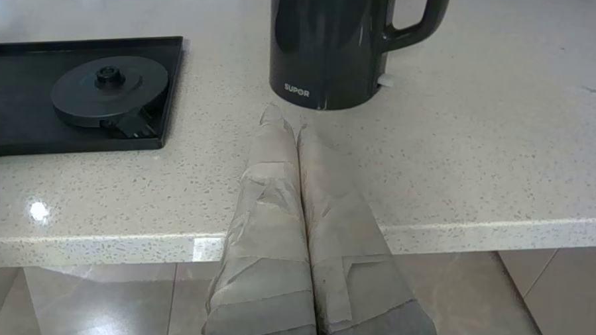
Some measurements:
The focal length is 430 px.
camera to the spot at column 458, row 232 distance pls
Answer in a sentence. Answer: That's 379 millimeters.
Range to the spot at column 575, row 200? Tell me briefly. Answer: Around 405 millimeters.
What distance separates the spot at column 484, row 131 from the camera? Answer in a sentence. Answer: The camera is 466 millimeters from the spot at column 484, row 131.
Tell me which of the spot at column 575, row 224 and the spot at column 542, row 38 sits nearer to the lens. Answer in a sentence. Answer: The spot at column 575, row 224 is nearer.
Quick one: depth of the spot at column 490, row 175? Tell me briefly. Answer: Maybe 418 millimeters.
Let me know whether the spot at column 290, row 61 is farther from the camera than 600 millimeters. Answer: no
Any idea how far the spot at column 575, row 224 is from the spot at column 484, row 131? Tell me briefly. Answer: Around 123 millimeters, point to point.
